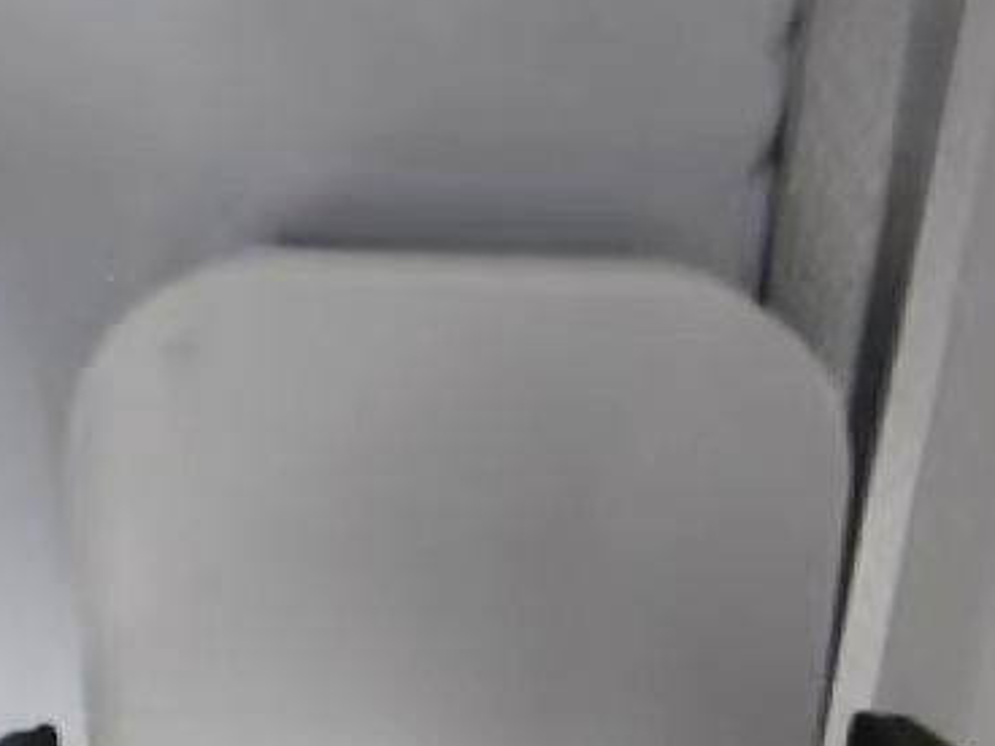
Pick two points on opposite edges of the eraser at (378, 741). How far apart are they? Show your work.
Actual size ≈ 6.5 cm
Endpoints: (90, 741), (812, 741)
Size in the image = 812 − 90 = 722 px
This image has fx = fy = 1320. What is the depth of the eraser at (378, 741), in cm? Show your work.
Depth = focal length × actual size / size in the image = 1320 × 6.5 / 722 = 11.9 cm
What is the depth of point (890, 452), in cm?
14.2
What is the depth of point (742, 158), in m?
0.12
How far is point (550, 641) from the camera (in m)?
0.11
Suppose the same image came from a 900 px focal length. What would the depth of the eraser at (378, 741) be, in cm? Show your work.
Depth = focal length × actual size / size in the image = 900 × 6.5 / 722 = 8.1 cm
